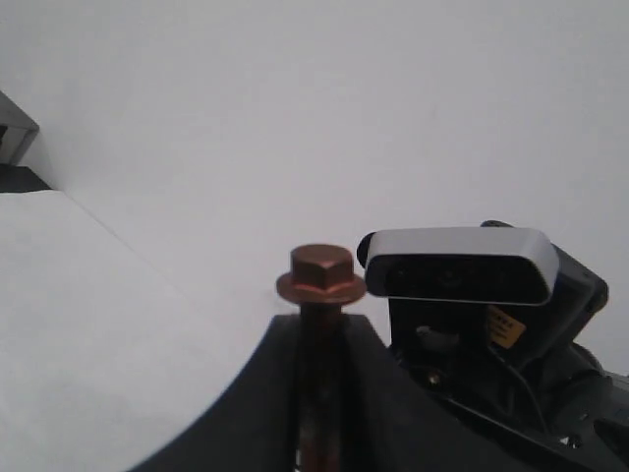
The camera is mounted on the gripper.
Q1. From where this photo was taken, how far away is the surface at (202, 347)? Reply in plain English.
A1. The surface at (202, 347) has a depth from the camera of 753 millimeters.

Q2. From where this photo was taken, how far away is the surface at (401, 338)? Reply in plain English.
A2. The surface at (401, 338) has a depth from the camera of 231 millimeters.

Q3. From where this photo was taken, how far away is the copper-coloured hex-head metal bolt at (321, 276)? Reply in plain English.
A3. The copper-coloured hex-head metal bolt at (321, 276) has a depth from the camera of 105 millimeters.

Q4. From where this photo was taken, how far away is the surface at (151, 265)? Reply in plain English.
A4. The surface at (151, 265) has a depth from the camera of 836 millimeters.

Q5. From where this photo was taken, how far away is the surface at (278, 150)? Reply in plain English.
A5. The surface at (278, 150) has a depth from the camera of 745 millimeters.

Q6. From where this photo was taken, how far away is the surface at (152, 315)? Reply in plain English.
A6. The surface at (152, 315) has a depth from the camera of 740 millimeters.

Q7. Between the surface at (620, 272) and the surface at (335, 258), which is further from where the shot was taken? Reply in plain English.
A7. Between the surface at (335, 258) and the surface at (620, 272), the greater distance from the camera belongs to the surface at (620, 272).

